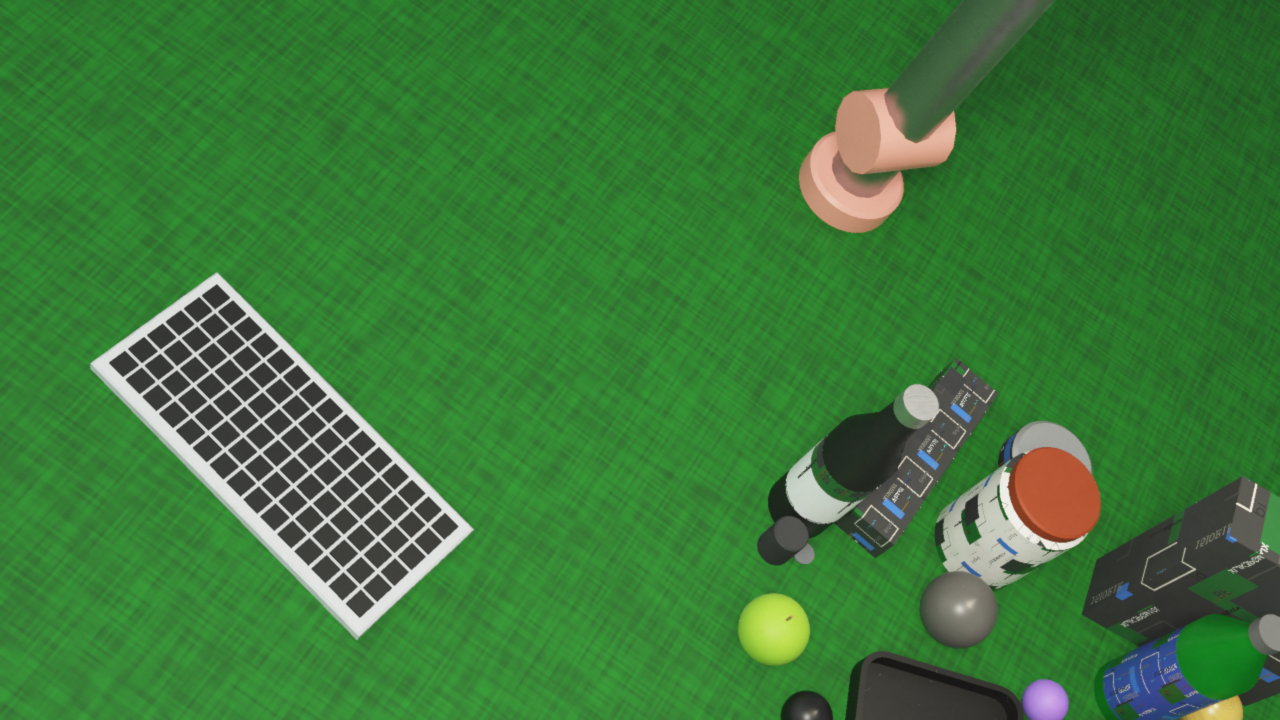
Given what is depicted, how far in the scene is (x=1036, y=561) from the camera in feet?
4.517

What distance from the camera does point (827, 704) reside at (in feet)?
4.313

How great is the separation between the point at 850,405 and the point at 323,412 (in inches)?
19.30

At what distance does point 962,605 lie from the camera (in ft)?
4.484

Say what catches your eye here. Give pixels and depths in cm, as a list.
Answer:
- bottle (1187,669): 133.1 cm
- jar (1019,517): 134.3 cm

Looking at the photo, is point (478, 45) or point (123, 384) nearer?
point (123, 384)

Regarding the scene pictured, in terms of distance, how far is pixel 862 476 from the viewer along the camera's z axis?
4.251 ft

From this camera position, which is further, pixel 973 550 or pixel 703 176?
pixel 703 176

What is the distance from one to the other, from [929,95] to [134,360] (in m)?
0.708

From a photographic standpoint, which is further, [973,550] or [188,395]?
[973,550]

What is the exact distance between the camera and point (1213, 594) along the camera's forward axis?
1369 millimetres

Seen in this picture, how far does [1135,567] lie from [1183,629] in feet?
0.276

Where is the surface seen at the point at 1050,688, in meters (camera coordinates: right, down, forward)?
(0.354, 0.283, 1.390)

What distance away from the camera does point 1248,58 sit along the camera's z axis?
1.891 metres

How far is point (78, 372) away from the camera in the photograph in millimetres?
1269

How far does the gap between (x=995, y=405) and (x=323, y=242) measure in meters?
0.652

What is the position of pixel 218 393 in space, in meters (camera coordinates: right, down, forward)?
(-0.336, 0.027, 1.284)

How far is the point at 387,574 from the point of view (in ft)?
4.142
